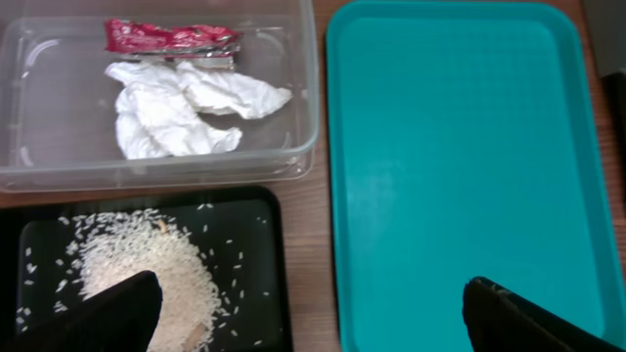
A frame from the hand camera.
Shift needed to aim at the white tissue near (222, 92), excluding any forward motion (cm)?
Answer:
left by 8.7, then up by 1.1
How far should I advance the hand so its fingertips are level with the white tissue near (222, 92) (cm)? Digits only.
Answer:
23.7
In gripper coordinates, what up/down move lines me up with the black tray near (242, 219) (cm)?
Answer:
down by 11.2
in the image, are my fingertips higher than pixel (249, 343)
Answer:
yes
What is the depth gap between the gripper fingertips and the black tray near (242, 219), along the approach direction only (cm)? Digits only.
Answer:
20.4
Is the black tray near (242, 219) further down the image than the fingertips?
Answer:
no
